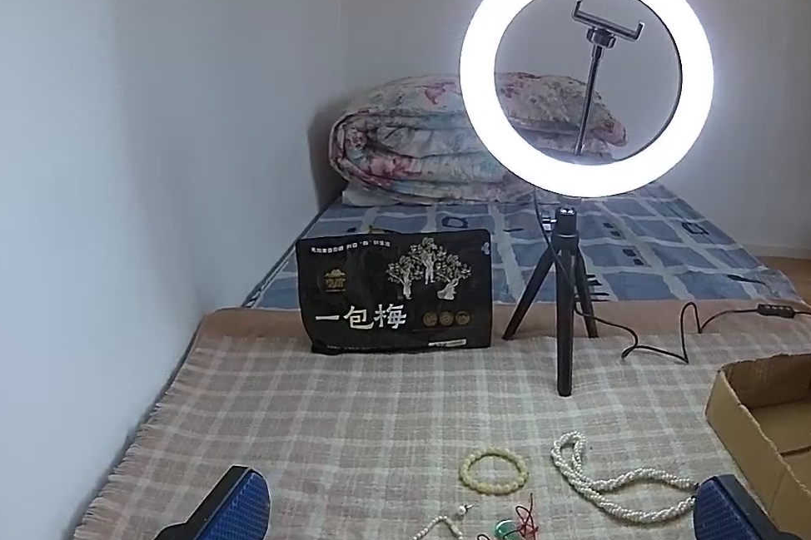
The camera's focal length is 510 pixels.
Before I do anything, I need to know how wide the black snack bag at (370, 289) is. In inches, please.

5.6 in

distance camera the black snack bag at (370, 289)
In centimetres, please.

59.8 cm

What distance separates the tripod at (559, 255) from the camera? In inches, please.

21.9 in

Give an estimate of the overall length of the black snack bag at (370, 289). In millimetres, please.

232 mm

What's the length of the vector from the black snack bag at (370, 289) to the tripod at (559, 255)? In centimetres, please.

22.3 cm

